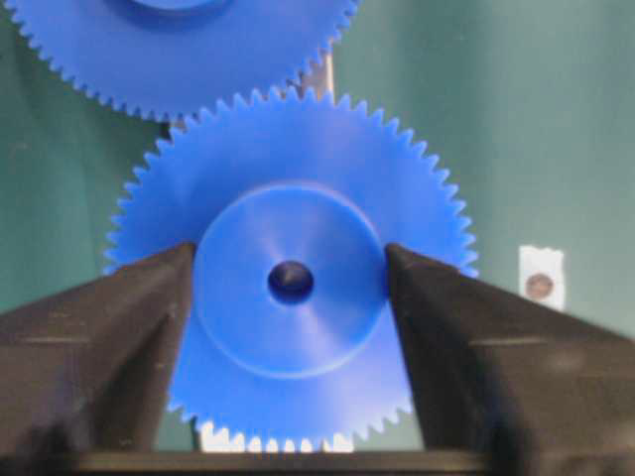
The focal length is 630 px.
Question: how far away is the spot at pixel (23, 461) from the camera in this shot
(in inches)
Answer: 3.1 inches

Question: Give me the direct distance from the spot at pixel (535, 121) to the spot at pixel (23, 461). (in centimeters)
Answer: 20.3 centimeters

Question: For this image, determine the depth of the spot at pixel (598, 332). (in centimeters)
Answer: 9.8 centimeters

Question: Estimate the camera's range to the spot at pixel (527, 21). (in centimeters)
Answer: 22.1 centimeters

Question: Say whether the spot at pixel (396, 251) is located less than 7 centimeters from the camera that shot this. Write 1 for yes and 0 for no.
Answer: 0

